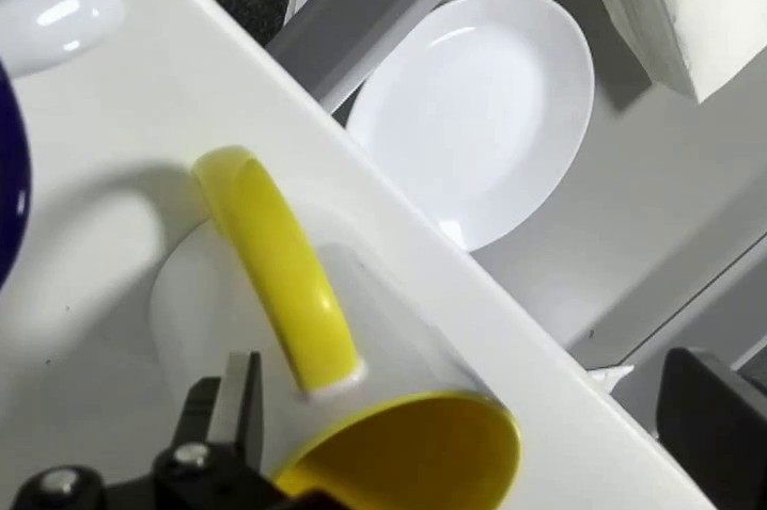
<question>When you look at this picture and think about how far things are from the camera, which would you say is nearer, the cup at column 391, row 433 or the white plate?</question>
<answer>The cup.</answer>
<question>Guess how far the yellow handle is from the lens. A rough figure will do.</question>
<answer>7 inches.</answer>
